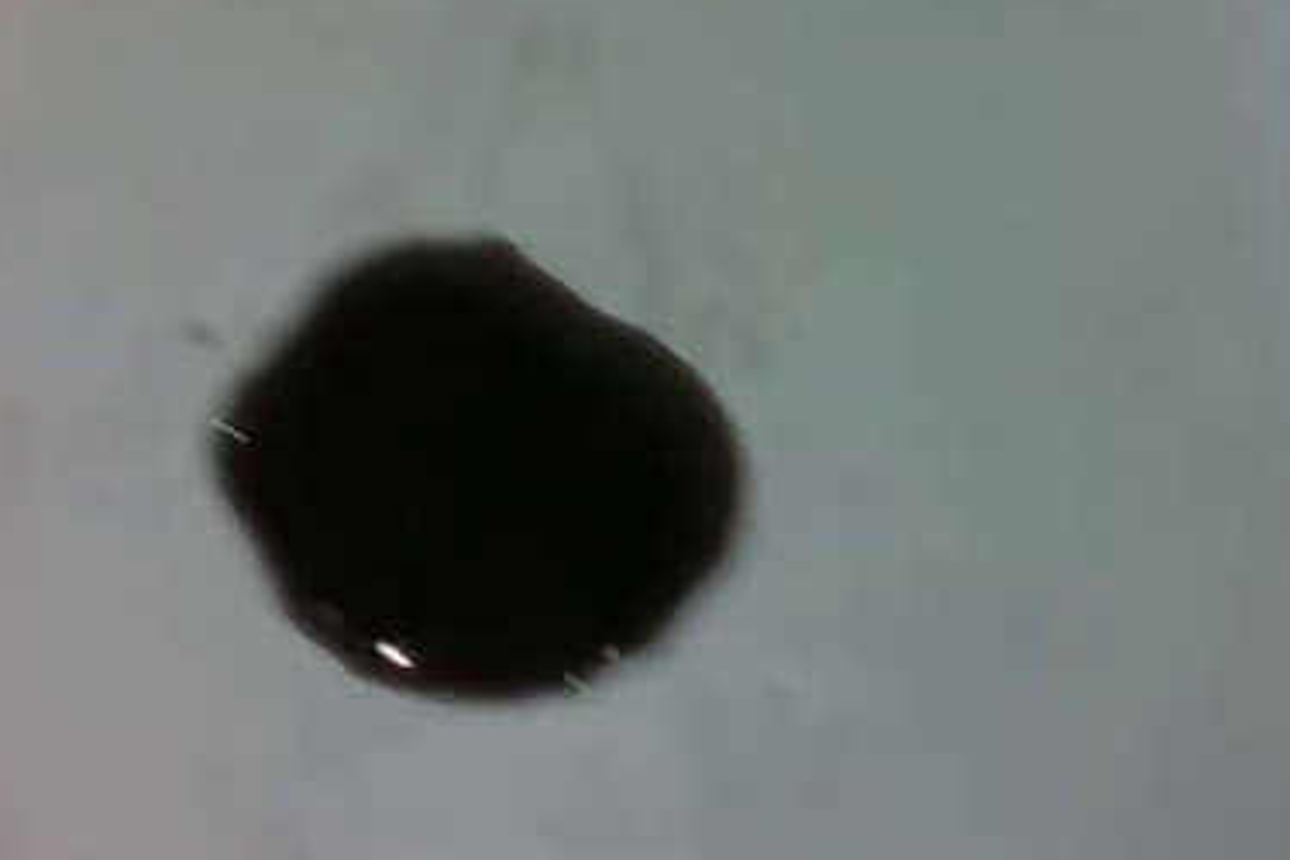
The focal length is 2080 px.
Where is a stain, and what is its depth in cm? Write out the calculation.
Pixel: (483, 483)
Opposite edges: (286, 338), (666, 628)
Size in pixels = sqrt((666 - 286)^2 + (628 - 338)^2) = 478 px
True size ≈ 4.7 cm
Distance = focal length * true size / size in pixels = 2080 * 4.7 / 478 = 20.5 cm
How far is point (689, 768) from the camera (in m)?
0.20
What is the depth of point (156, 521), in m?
0.20
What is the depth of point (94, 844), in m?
0.20
